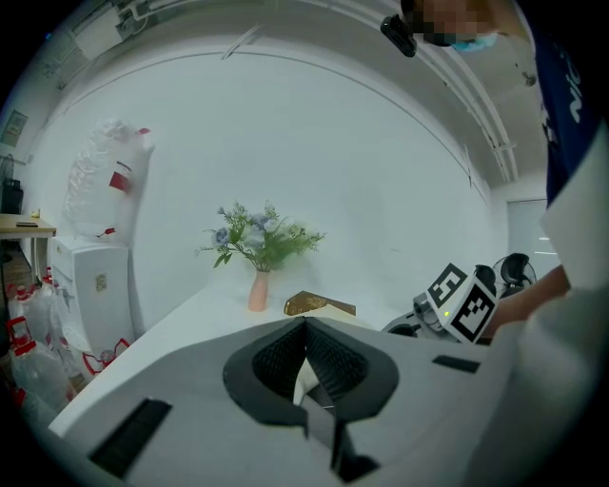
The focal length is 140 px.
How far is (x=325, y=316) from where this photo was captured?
326 mm

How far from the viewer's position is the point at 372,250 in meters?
0.68

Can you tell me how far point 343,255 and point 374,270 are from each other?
0.20 m

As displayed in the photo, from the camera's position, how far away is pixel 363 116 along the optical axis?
0.67 meters

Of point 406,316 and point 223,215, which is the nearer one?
point 406,316

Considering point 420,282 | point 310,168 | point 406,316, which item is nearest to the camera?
point 406,316

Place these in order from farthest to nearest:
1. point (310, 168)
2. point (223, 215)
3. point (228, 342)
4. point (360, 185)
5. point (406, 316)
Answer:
point (360, 185)
point (310, 168)
point (223, 215)
point (406, 316)
point (228, 342)

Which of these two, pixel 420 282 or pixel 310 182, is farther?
pixel 420 282

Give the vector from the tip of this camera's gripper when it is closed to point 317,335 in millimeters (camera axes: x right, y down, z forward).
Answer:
(0, 6, -27)

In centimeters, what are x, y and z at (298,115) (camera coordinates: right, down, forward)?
(-3.1, -64.2, 57.7)

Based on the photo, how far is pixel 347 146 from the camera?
640 millimetres

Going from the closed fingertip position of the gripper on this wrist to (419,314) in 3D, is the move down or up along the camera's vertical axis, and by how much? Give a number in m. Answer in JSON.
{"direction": "down", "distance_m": 0.052}

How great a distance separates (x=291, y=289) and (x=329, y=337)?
535 mm

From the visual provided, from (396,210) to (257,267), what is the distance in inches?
30.13

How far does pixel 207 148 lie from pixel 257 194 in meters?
0.32

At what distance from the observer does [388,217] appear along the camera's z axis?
702 mm

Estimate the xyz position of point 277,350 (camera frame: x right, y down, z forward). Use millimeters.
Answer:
(-15, 58, 67)

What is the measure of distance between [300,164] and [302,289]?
54.8 centimetres

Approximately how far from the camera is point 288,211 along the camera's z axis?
57.8cm

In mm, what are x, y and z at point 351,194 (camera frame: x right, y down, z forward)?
(224, -235, 646)

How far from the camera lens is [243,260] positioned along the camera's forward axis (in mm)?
537

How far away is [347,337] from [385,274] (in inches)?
30.17

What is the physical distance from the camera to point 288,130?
569 mm

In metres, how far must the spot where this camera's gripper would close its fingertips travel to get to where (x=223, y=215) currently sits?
0.36

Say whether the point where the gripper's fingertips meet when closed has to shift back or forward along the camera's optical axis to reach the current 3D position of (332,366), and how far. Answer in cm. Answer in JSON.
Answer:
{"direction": "back", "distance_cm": 4.3}

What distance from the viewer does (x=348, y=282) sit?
0.65 meters

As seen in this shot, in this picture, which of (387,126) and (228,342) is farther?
(387,126)
